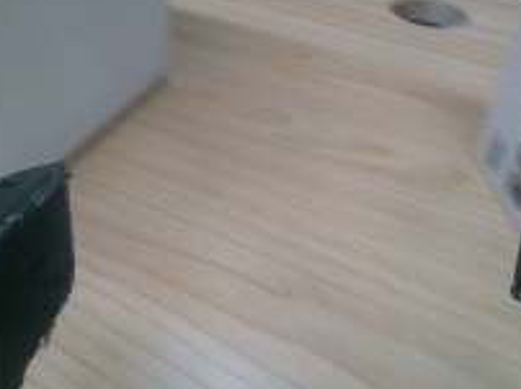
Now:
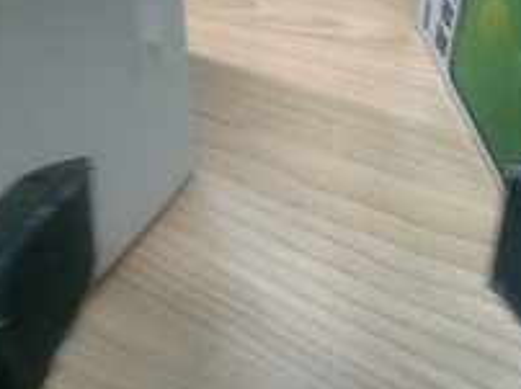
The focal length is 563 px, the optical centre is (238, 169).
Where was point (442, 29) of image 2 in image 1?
[519, 179]
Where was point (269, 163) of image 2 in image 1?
[328, 358]
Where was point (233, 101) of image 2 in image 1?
[275, 257]
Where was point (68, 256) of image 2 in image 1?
on the gripper
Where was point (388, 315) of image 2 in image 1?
out of view
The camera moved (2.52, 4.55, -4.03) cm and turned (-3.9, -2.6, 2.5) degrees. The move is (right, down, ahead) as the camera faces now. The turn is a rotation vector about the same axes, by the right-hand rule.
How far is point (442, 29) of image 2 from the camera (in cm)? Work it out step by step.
Same point in image 1: (519, 179)
Lens distortion: small
With the camera's turn undone = (519, 179) rotated by (3.9, 2.6, -2.5) degrees = (552, 127)
Disparity in x = 552 - 442 = 110 px
Pixels from centre = 552 - 238 = 314 px
Depth = (focal length * move right - pixels from centre * move ahead) / disparity = (563 * 2.52 - 314 * (-4.03)) / 110 = (1418.76 - (-1265.42)) / 110 = 2684.18 / 110 = 24.4 cm
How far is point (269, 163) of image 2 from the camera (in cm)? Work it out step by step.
Same point in image 1: (328, 358)
Lens distortion: small
With the camera's turn undone = (328, 358) rotated by (3.9, 2.6, -2.5) degrees = (360, 313)
Disparity in y = 313 - 163 = 150 px
Pixels from centre = 313 - 169 = 144 px
Depth = (focal length * move down - pixels from centre * move ahead) / disparity = (563 * 4.55 - 144 * (-4.03)) / 150 = (2561.65 - (-580.32)) / 150 = 3141.97 / 150 = 20.9 cm
